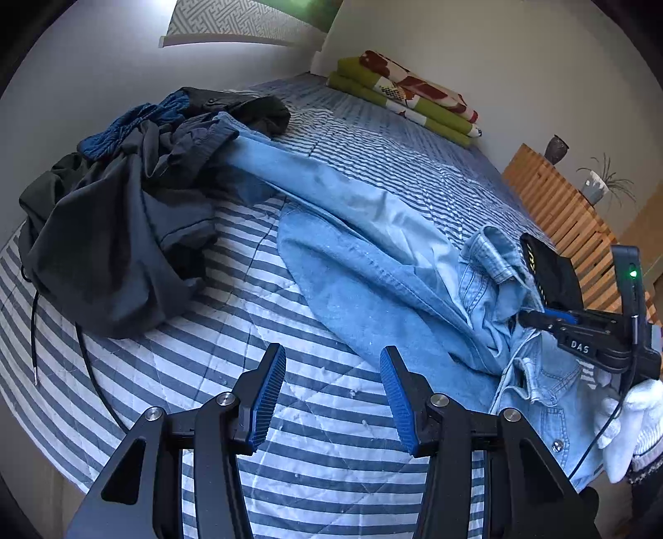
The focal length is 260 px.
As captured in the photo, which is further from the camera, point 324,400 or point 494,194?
point 494,194

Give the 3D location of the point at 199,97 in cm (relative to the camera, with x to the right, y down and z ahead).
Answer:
(-24.0, -32.4, 32.3)

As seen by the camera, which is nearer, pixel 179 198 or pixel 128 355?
pixel 128 355

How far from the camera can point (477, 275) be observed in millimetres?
277

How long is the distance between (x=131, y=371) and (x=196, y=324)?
7.6 cm

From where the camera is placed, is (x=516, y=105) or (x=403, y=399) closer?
(x=403, y=399)

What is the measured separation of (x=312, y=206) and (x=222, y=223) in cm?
10.8

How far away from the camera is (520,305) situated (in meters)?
0.240

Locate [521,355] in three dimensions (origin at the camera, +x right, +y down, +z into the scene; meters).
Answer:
(0.218, 0.088, 0.234)

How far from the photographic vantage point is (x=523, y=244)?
1.744 feet

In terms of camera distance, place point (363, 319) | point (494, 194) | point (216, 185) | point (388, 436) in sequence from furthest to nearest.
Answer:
point (494, 194) → point (216, 185) → point (363, 319) → point (388, 436)

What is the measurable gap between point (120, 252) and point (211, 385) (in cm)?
13.9

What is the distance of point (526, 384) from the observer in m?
0.225

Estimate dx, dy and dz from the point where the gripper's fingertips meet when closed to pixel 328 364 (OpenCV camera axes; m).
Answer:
(-0.005, 0.040, 0.091)

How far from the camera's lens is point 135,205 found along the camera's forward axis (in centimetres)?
17.5

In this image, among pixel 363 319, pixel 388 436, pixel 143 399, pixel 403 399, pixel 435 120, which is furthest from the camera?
pixel 435 120

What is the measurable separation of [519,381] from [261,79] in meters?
1.285

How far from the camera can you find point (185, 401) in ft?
0.529

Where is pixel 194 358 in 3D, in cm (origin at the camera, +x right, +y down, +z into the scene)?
(-11.6, 6.4, 18.5)

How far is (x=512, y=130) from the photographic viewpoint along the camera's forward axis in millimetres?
1295

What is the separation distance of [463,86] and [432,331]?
1835 mm

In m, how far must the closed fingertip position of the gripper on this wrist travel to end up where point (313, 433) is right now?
0.102

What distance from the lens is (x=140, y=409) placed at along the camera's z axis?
0.141m

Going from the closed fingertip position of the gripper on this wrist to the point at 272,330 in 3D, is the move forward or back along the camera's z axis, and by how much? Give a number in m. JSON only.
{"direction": "forward", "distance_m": 0.094}

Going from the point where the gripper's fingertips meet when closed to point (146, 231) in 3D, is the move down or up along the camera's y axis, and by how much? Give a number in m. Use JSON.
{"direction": "up", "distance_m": 0.074}

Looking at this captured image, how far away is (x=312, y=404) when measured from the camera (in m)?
0.195

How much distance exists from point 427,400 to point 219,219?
0.290 meters
